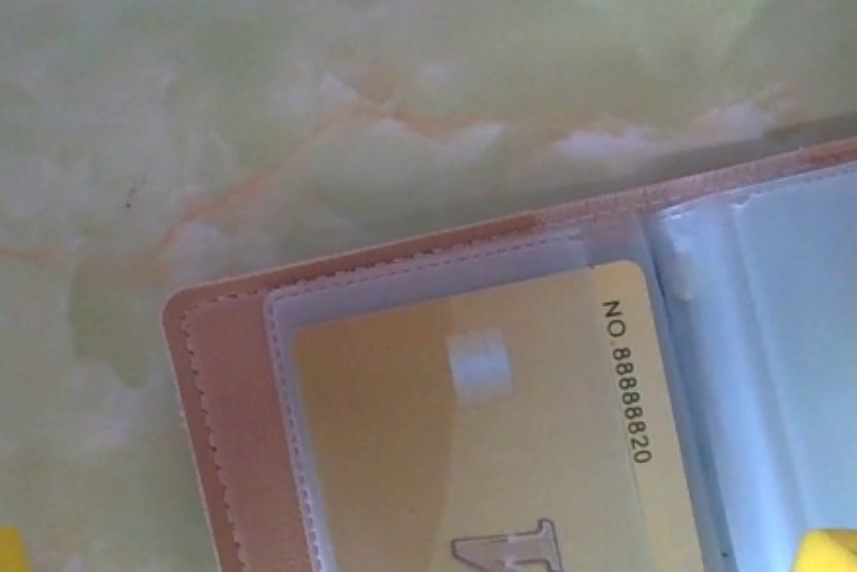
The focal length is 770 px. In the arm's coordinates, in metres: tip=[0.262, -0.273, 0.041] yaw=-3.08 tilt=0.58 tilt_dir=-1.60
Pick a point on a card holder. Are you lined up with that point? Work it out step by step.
Card holder: at (356, 385)
Going straight down, the gripper lands at: (398, 481)
Offset right in the picture ≈ -0.007 m
Offset up in the picture ≈ 0.015 m
Picture right, in the arm's axes = (cos(yaw), sin(yaw)) = (cos(-3.08), sin(-3.08)) = (-0.998, -0.062)
Picture up, in the arm's axes = (-sin(yaw), cos(yaw)) = (0.062, -0.998)
Move = offset right * picture right + offset up * picture up = -0.007 * (-0.998, -0.062) + 0.015 * (0.062, -0.998) = (0.008, -0.015) m
New position = tip + move = (0.262, -0.273) + (0.008, -0.015) = (0.270, -0.288) m
Length of the move = sqrt(0.008^2 + (-0.015)^2) = 0.017 m
Lined up (within 0.02 m)? 0.017 < 0.02, so yes
